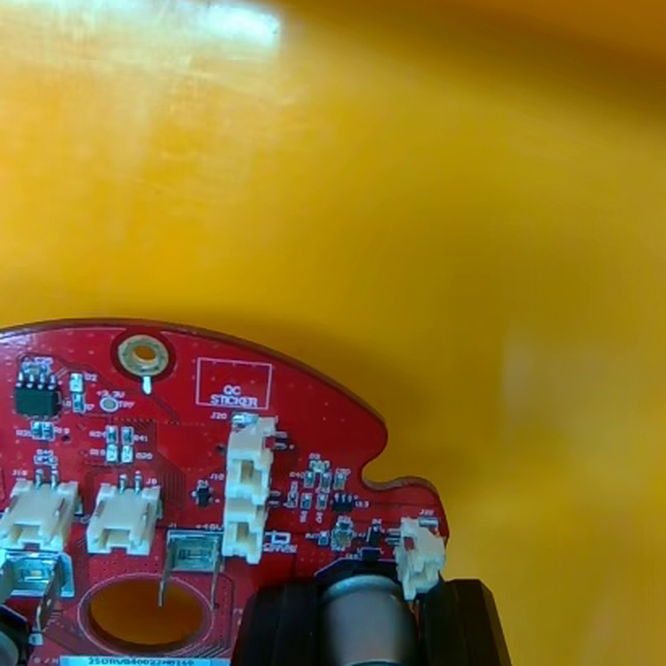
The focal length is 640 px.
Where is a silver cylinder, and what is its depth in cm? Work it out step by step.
Location: (367, 647)
Edges: (319, 651), (419, 651)
Span in pixels = 419 − 319 = 100 px
Physical span ≈ 1.5 cm
Distance from the camera = focal length × physical span / span in pixels = 640 × 1.5 / 100 = 9.6 cm
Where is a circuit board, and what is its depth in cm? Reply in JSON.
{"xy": [217, 471], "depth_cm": 9.6}
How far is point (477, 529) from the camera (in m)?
0.122
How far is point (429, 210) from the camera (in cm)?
10.1
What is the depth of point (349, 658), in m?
0.088
